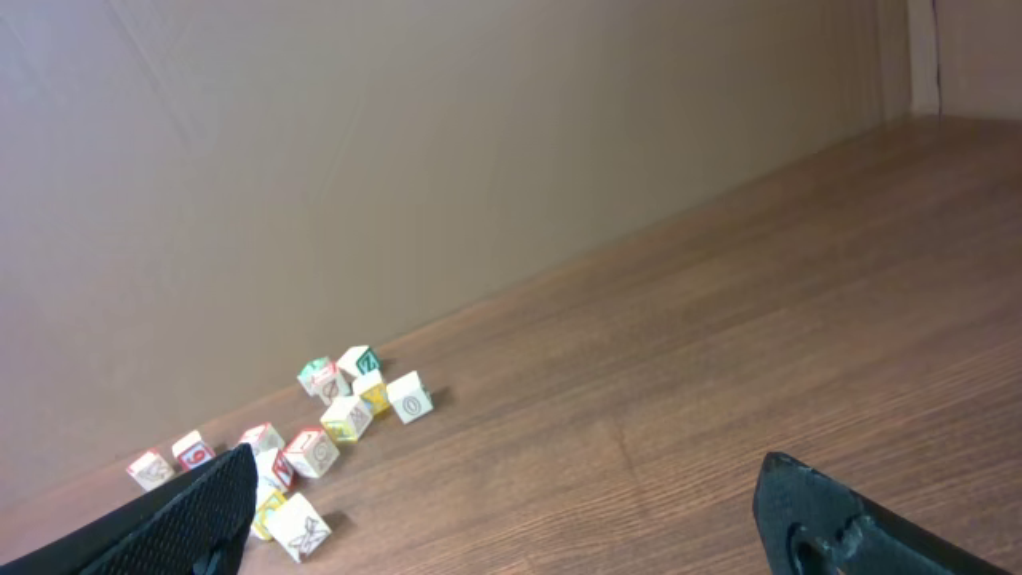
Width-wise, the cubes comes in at 4.0 cm.
